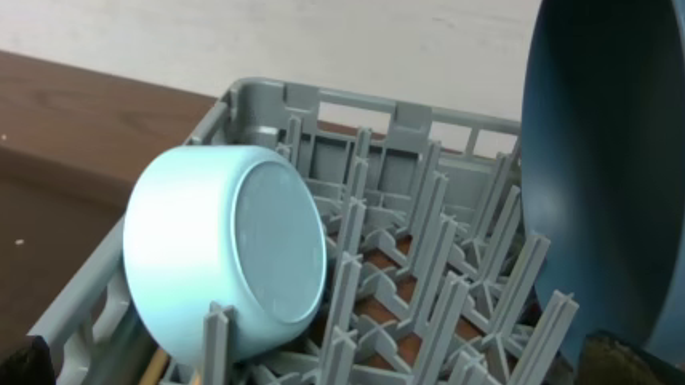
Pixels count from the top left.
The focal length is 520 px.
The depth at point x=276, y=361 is 28.9 centimetres.
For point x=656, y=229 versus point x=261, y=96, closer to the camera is point x=656, y=229.
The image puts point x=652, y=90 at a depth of 26.8 centimetres.
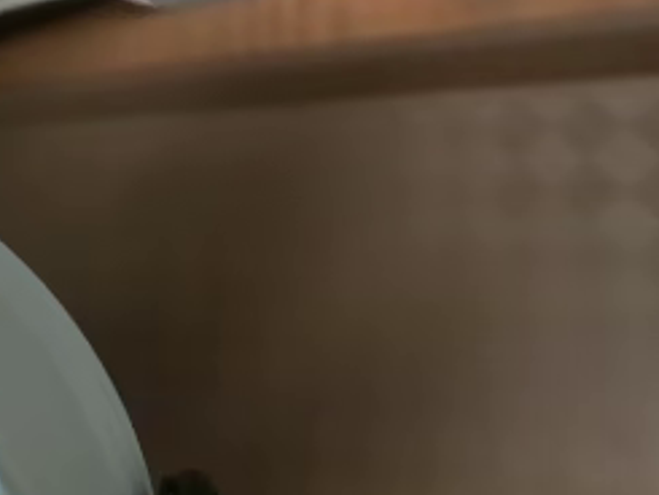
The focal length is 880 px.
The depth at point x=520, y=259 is 25.8 centimetres.
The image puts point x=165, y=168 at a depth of 30.0 centimetres.
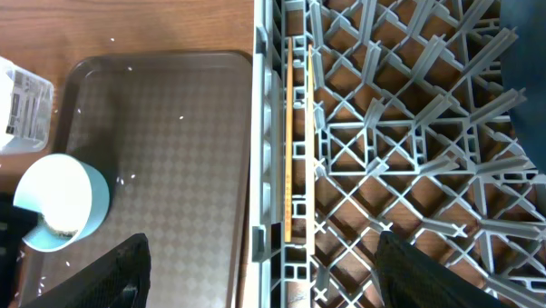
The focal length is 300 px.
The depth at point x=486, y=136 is 30.4 centimetres.
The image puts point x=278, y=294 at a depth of 31.6 centimetres.
